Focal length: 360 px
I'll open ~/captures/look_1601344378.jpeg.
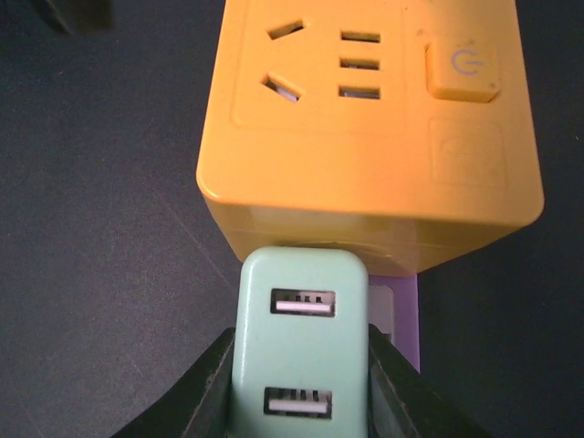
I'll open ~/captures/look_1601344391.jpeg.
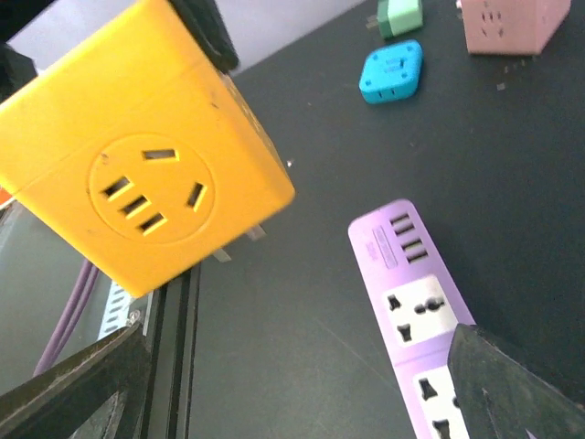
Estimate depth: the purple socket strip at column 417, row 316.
~7.9 inches
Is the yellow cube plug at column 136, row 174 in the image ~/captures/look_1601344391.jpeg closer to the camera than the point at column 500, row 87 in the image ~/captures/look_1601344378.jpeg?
no
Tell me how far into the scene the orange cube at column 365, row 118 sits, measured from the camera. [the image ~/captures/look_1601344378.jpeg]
~2.4 inches
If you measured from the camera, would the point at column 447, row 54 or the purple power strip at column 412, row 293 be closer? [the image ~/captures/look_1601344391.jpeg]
the purple power strip at column 412, row 293
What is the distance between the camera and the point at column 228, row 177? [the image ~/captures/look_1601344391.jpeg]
~3.7 inches
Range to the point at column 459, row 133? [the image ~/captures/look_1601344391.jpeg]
~11.4 inches
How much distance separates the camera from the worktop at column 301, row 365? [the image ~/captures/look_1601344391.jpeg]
~9.9 inches
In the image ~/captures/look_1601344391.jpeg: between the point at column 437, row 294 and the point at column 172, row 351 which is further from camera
the point at column 172, row 351
